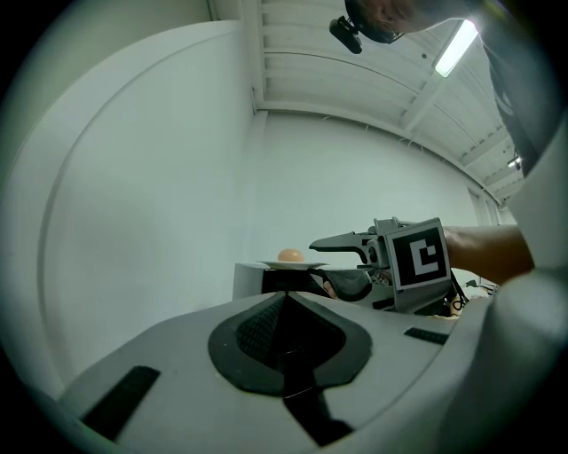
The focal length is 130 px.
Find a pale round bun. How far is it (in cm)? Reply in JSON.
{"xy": [288, 254], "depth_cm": 26.9}
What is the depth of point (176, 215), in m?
0.44
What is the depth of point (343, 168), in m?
1.18
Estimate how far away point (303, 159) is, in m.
1.19
